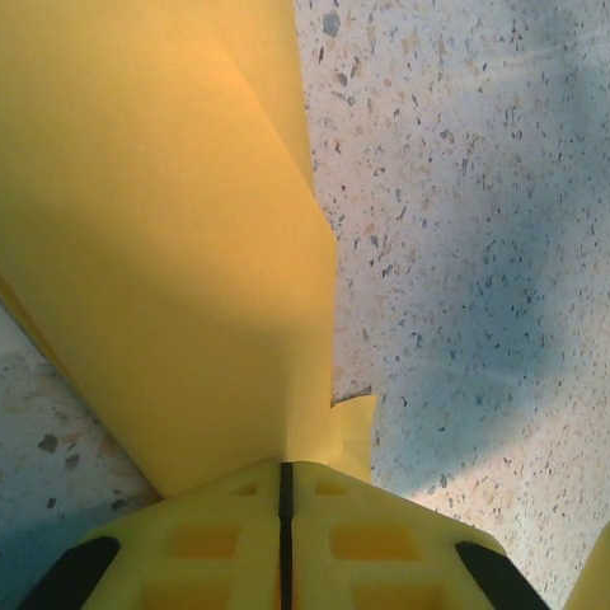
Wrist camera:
1. By how much, and which way, is the orange-yellow paper plane at [127, 191] off to the side of the gripper in mm?
left: 20
2. How far above or below the gripper's pointing line does the orange-yellow paper plane at [127, 191] sit in the in-hand camera in mm?
up: 57
